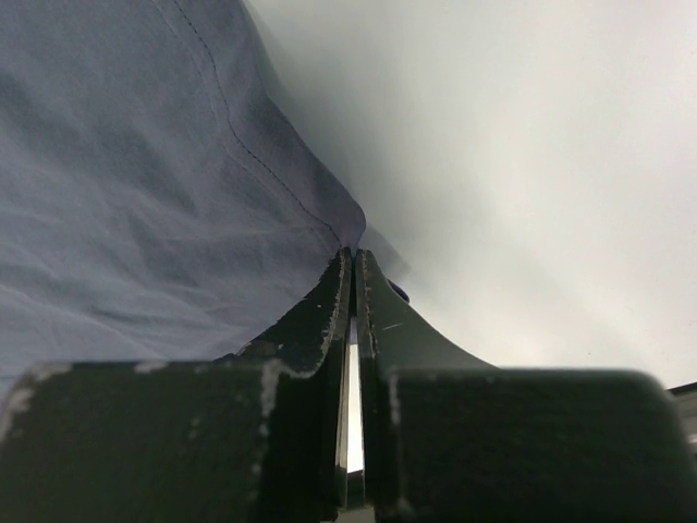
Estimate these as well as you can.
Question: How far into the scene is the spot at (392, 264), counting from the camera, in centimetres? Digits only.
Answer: 15.1

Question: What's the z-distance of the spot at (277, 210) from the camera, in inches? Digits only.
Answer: 5.9

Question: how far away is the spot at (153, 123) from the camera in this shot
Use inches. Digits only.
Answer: 5.3

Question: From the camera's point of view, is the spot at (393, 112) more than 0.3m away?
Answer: No

